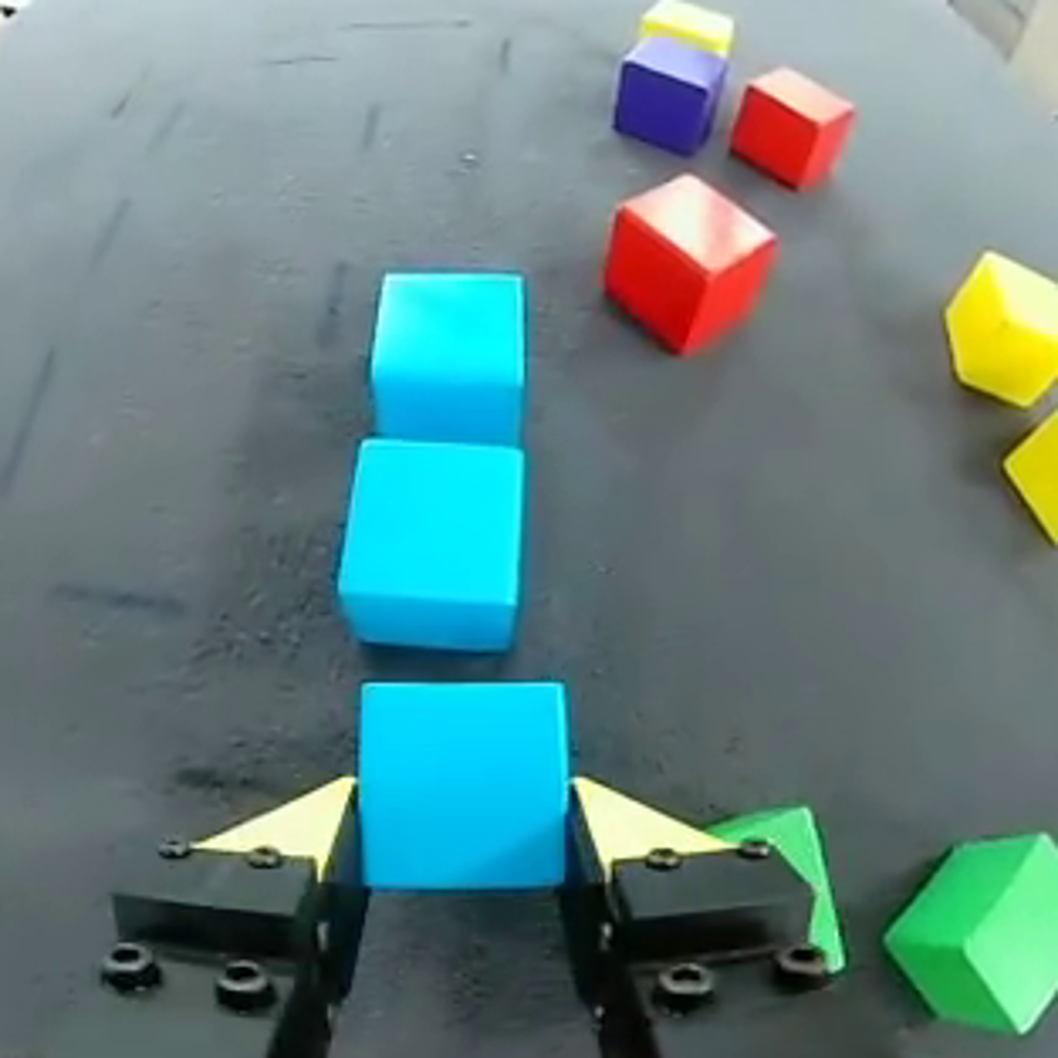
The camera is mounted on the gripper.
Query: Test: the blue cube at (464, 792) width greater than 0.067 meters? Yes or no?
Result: No
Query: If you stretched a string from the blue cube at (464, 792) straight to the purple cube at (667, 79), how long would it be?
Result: 0.216 meters
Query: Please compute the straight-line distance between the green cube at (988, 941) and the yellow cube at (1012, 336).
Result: 0.154 meters
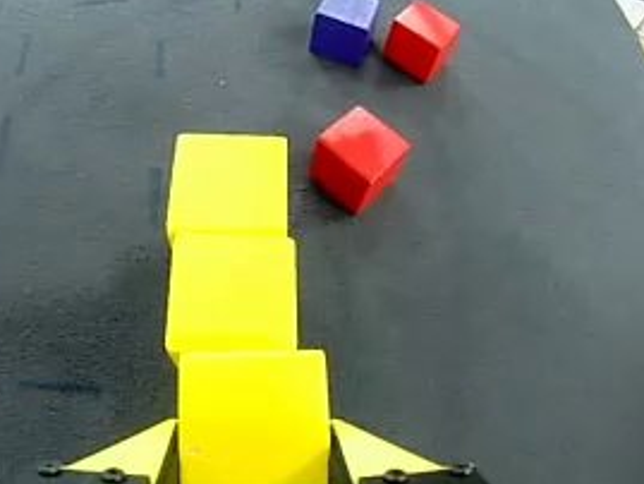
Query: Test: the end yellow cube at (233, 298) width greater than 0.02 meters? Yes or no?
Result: Yes
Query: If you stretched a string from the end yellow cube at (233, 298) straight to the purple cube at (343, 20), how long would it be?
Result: 0.186 meters
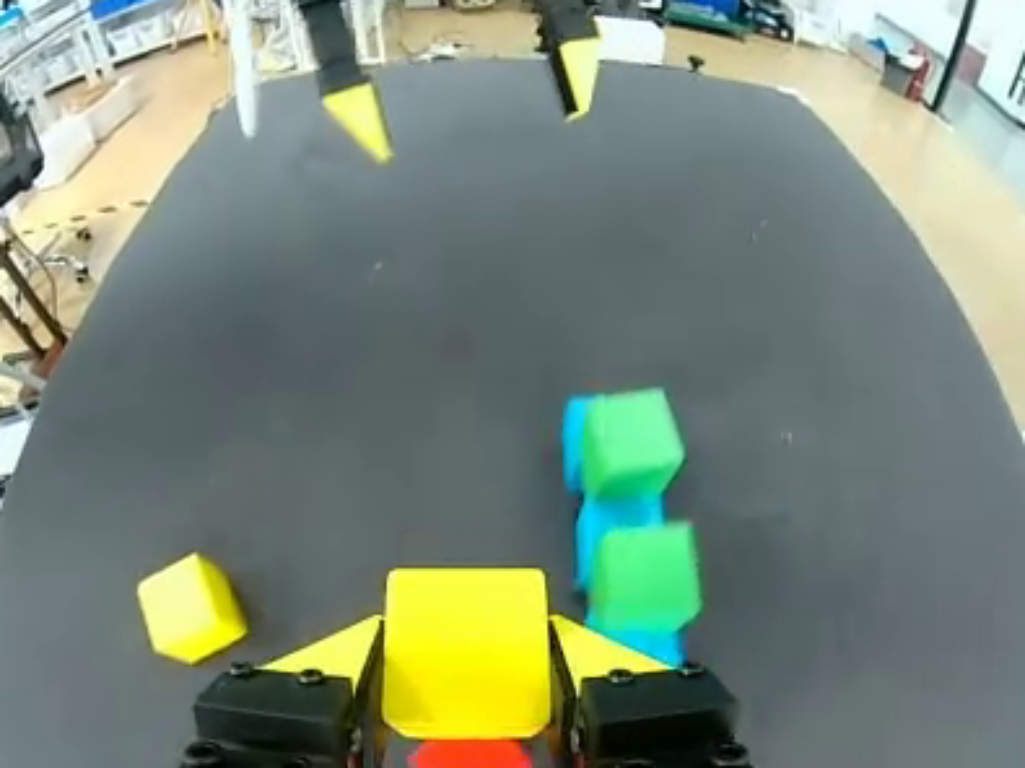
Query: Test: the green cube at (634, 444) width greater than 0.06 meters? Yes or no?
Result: No
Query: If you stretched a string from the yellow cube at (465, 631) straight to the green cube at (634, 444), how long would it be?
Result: 0.109 meters
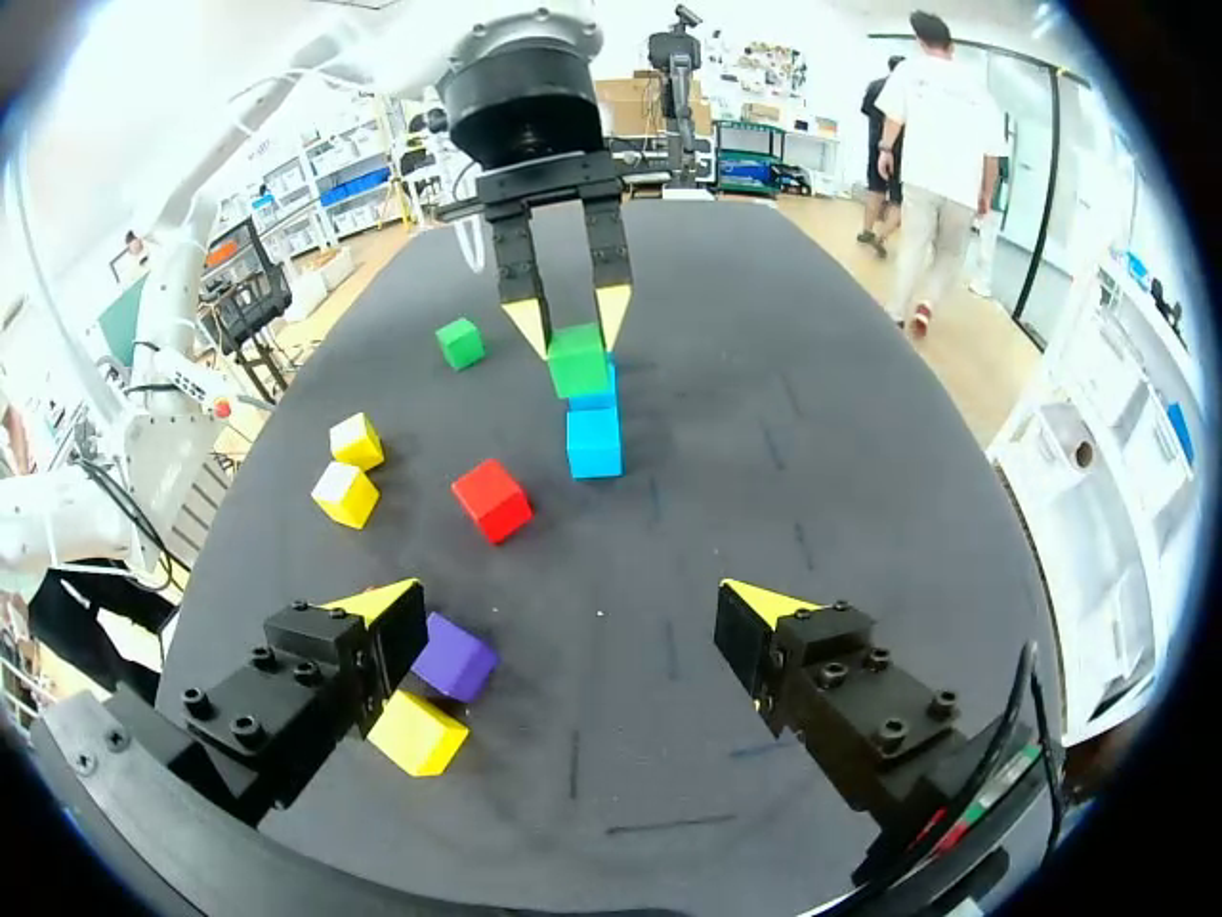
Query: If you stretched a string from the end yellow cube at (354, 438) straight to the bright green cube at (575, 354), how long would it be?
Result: 0.168 meters
